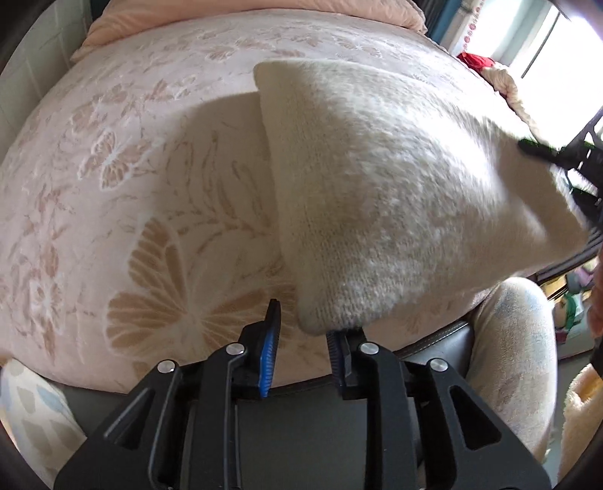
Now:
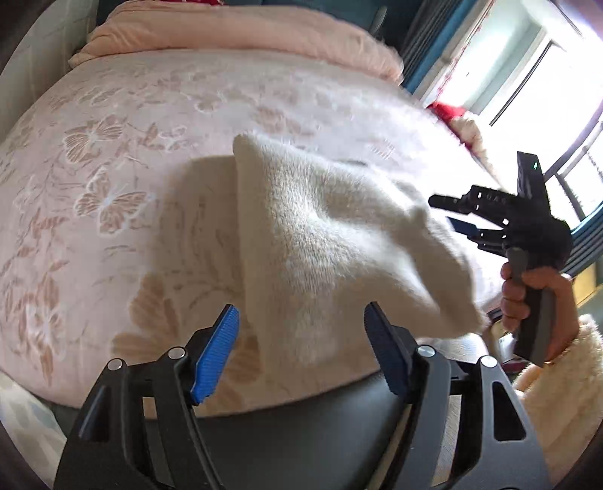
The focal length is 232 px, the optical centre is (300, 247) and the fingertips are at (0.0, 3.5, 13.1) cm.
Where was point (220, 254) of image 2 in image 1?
[237, 187]
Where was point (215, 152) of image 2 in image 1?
[229, 91]
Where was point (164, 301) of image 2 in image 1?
[166, 250]
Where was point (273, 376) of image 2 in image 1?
[309, 339]
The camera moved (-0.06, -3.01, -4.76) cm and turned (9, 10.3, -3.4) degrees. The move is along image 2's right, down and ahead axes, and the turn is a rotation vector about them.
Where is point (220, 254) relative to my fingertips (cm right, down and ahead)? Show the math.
Match in image 1: (237, 187)
Lens distortion: too large to triangulate
Depth ≈ 21.0 cm
Right of the camera ≈ -7.6 cm
Down from the camera ≈ 0.8 cm
Offset = (right, down, depth) - fingertips = (-7.6, 0.8, 21.0) - (0.0, 3.5, 13.1) = (-7.6, -2.7, 7.9) cm
Between the fingers? no
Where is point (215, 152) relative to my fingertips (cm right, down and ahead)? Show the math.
Match in image 1: (229, 91)
Lens distortion: too large to triangulate
Depth ≈ 28.1 cm
Right of the camera ≈ -11.6 cm
Down from the camera ≈ -12.8 cm
Offset = (right, down, depth) - fingertips = (-11.6, -12.8, 28.1) - (0.0, 3.5, 13.1) = (-11.6, -16.3, 15.0) cm
Between the fingers? no
